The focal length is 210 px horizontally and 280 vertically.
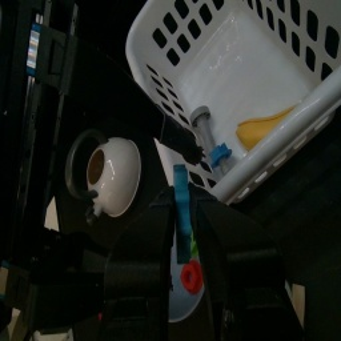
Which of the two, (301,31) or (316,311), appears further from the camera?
(301,31)

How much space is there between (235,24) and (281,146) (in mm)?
293

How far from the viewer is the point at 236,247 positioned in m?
0.075

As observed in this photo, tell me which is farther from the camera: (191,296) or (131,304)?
(191,296)

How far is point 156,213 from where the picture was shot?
0.103 m

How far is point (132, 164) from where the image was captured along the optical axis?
442 mm

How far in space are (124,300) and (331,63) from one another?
290 millimetres

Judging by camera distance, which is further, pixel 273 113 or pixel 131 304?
pixel 273 113

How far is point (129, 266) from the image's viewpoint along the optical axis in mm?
71

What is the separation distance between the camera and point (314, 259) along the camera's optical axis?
0.234m

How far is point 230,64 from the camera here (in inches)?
15.08

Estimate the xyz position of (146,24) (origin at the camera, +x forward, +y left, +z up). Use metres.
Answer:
(0.367, 0.043, 0.194)

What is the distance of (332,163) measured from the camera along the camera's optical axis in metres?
0.247

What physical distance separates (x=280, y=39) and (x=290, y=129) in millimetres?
193

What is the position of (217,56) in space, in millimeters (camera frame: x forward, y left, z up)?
(410, -94, 169)

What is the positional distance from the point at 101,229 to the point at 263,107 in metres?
0.403

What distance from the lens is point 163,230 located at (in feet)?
0.289
